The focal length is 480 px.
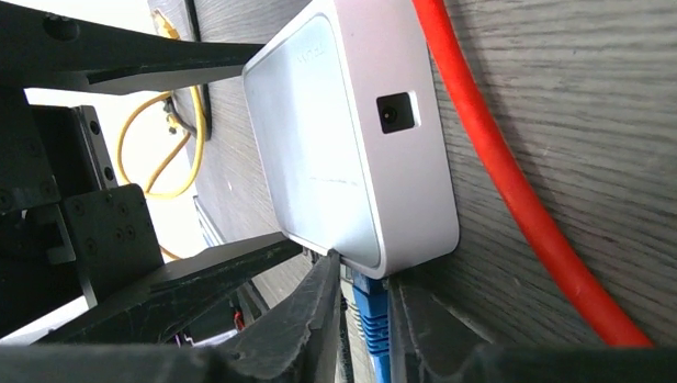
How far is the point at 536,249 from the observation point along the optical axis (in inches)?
3.38

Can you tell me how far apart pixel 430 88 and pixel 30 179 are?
0.132 m

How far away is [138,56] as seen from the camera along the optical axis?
16.8 cm

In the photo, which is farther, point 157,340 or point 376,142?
point 157,340

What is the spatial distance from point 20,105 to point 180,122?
0.472 meters

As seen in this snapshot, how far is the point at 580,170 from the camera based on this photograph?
3.17 inches

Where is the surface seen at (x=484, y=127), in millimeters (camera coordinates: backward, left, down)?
(-92, -29, -12)

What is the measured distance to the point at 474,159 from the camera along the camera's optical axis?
0.107 m

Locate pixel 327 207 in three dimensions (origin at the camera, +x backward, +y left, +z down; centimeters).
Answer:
(-13.9, 0.3, 0.5)

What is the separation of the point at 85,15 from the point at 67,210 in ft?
2.052

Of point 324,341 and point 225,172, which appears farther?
point 225,172

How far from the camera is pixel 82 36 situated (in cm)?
15.7

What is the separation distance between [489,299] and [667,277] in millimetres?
49

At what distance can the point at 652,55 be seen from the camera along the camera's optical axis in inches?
2.54

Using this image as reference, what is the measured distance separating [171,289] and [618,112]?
15.0 centimetres

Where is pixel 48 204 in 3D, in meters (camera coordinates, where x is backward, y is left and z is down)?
(-0.167, 0.097, 0.005)

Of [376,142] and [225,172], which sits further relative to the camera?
[225,172]

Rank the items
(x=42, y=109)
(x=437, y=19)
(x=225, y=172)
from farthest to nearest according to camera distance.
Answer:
1. (x=225, y=172)
2. (x=42, y=109)
3. (x=437, y=19)

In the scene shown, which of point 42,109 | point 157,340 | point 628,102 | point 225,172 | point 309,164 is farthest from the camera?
point 225,172

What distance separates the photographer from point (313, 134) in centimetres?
13.5

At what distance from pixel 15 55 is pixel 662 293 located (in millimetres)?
170

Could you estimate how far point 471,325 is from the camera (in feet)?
0.411

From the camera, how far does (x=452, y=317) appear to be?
91mm
